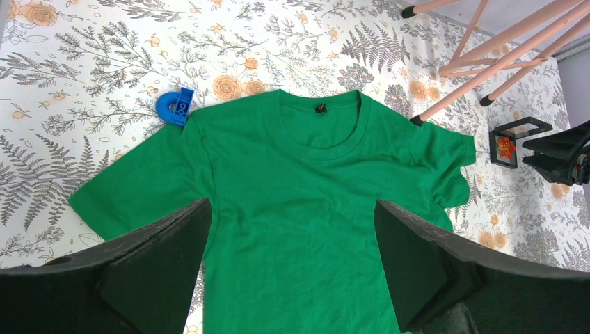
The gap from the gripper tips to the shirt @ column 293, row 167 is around 0.273 metres.
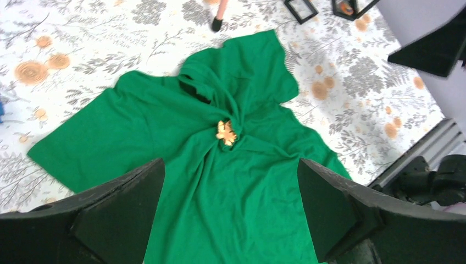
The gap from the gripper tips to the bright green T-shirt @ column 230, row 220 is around 0.272 metres.
